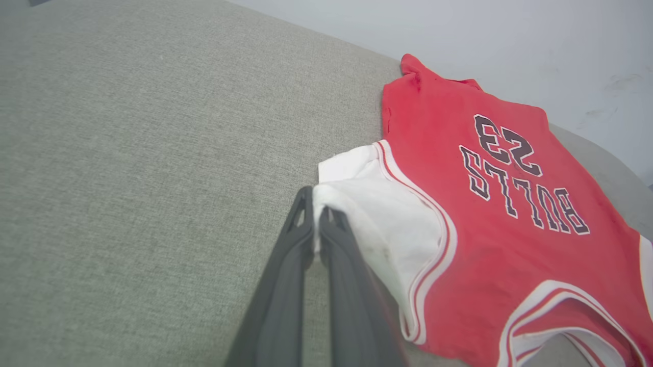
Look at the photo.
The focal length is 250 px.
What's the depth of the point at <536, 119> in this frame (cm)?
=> That's 40.6 cm.
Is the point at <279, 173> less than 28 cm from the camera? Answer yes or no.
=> Yes.
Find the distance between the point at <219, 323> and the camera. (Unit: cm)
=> 13.3 cm or so.
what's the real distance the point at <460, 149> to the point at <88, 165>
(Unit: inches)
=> 12.9 in
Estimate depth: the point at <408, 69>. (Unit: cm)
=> I'd estimate 38.1 cm.
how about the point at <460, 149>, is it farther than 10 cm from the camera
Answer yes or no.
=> Yes.
